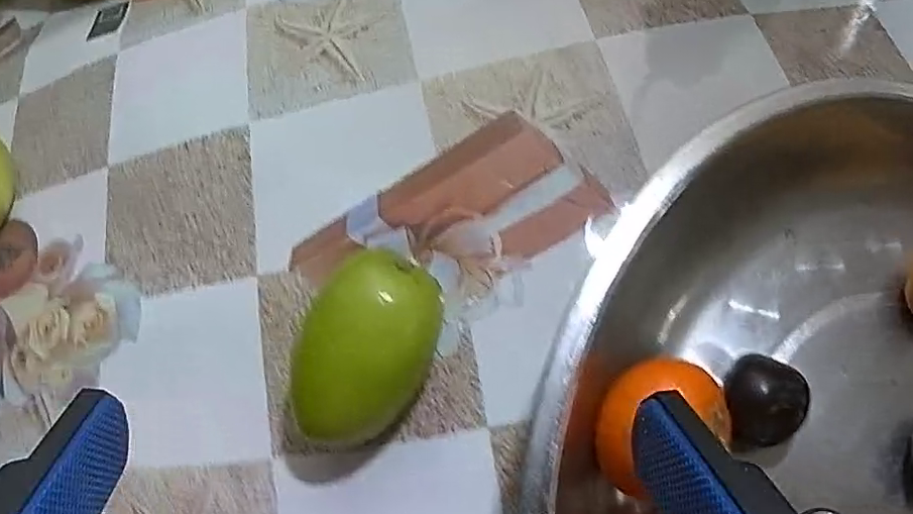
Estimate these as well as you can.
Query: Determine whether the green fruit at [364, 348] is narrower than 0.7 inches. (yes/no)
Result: No
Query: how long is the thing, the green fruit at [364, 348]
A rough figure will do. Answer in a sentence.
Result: The longest visible dimension of the green fruit at [364, 348] is 2 inches.
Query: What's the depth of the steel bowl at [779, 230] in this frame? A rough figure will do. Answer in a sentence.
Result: Looking through the camera, the steel bowl at [779, 230] is about 6 inches away.
